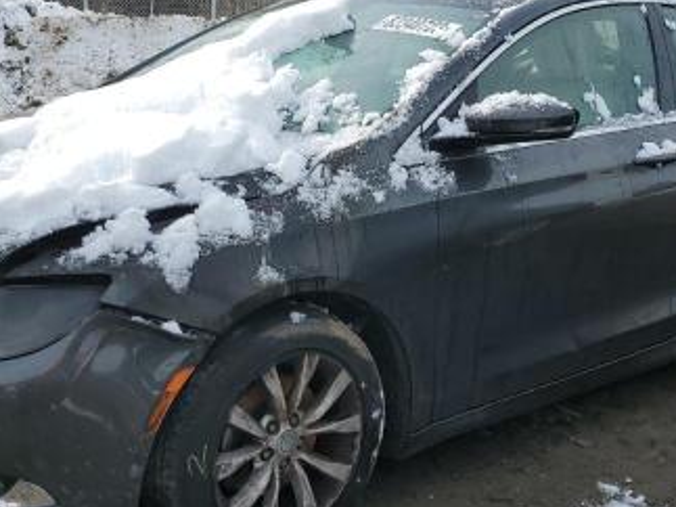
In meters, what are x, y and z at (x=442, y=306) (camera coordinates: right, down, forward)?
(0.31, 0.16, 3.20)

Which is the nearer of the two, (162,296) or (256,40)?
(162,296)

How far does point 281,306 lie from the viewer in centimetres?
285

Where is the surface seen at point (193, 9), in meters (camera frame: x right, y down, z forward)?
(-2.53, -4.26, 18.61)

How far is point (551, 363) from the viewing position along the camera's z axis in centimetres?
357

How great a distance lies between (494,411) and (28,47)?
1225 cm

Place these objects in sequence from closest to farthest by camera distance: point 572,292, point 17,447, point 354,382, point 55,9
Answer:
point 17,447 < point 354,382 < point 572,292 < point 55,9

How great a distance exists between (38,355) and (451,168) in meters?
1.36

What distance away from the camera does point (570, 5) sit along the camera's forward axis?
3696 mm

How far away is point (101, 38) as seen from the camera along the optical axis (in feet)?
49.6

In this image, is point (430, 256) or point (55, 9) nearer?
point (430, 256)

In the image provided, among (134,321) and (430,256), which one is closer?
(134,321)

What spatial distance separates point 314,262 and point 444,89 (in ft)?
2.52

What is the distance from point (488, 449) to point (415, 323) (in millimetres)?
900

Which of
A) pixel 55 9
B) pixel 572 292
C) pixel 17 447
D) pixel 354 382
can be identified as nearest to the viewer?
pixel 17 447

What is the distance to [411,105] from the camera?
321cm

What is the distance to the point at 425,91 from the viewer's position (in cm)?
324

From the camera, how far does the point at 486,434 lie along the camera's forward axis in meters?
3.94

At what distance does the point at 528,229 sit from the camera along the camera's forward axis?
3.38m

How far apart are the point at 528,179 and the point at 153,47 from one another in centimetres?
1326

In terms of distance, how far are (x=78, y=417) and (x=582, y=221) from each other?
1.83 meters

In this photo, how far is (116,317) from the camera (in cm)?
253

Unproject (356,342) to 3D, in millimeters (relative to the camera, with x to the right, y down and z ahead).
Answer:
(52, 247, 2980)
